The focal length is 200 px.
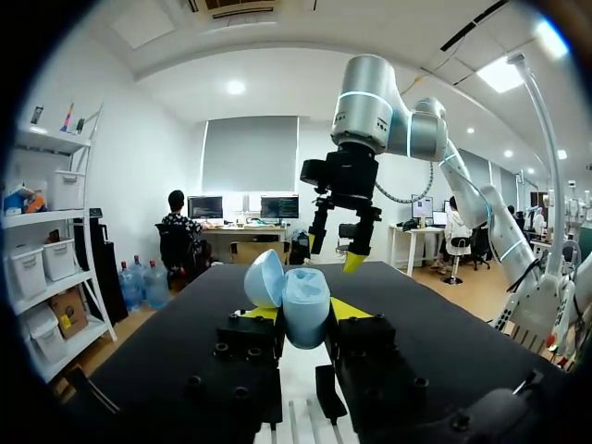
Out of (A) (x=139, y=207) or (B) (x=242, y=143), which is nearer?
(A) (x=139, y=207)

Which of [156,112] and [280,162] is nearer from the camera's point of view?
[156,112]

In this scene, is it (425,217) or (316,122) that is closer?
(425,217)

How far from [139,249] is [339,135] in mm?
2494

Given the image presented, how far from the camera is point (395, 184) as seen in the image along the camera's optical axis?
2.815 m

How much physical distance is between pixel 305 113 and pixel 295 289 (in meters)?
3.194

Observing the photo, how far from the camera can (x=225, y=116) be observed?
8.660 feet

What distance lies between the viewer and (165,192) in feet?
7.254

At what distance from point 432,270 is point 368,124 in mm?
3102

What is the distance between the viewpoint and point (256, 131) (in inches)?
110.62

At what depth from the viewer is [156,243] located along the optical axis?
2.036m

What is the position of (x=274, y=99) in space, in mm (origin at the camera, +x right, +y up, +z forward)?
(-435, 1766, 2285)

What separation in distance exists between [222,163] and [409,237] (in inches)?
125.90

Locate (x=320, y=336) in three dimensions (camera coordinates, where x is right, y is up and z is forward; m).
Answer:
(0.008, -0.062, 0.096)

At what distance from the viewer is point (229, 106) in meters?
2.353

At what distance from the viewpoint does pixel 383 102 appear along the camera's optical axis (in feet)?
0.786

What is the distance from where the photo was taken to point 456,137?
255.2 centimetres
